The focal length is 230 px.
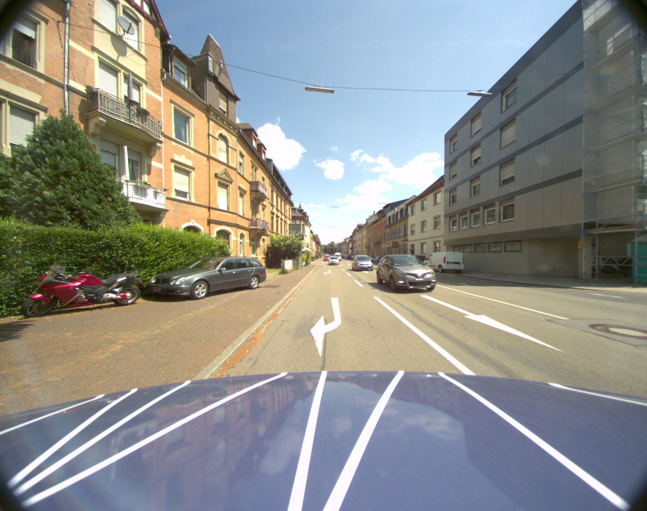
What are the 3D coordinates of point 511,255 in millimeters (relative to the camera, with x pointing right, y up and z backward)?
(13742, 157, -16702)

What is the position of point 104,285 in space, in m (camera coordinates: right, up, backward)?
(-5.93, -0.73, -6.12)

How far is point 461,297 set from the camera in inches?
331

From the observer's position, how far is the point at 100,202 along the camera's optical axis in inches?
283

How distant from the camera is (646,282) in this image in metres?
10.0

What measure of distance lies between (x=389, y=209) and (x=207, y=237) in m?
48.2

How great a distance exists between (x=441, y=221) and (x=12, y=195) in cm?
3035

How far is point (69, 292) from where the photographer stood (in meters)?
5.39

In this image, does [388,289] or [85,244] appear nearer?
[85,244]

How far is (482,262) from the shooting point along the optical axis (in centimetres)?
1983

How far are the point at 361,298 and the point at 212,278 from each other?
5555mm

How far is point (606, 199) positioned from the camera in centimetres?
1109

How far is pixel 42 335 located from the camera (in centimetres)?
452

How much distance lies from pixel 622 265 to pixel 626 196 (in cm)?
423

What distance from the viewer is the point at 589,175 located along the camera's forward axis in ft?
36.6

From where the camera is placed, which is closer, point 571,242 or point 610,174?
point 610,174

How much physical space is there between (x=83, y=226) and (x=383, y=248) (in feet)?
176

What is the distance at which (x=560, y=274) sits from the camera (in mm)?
14320

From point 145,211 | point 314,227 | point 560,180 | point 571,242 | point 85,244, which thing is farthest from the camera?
point 314,227

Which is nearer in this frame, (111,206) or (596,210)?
(111,206)

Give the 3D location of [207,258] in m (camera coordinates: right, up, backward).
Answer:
(-5.27, -0.03, -10.19)

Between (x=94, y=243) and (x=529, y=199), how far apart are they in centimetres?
2170

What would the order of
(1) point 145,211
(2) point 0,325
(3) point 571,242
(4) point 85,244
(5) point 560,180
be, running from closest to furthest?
(2) point 0,325, (4) point 85,244, (1) point 145,211, (5) point 560,180, (3) point 571,242
